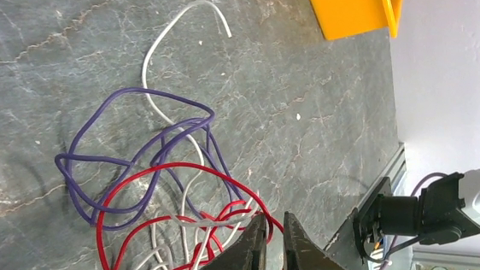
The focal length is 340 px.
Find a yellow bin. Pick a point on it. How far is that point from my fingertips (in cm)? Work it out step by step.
Where the fingertips would meet: at (273, 223), depth ≈ 14.9 cm
Yellow bin: at (354, 3), depth ≈ 33.1 cm
Forward = object depth − fingertip depth = 33.1 − 14.9 = 18.2 cm
Right of the fingertips ≈ 7.7 cm
Down from the fingertips ≈ -19.4 cm
Distance = √(forward² + right² + down²) = √(18.2² + 7.7² + (-19.4)²) = 27.7 cm
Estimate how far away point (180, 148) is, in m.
0.20
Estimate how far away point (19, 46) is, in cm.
12.7
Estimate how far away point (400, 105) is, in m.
0.74
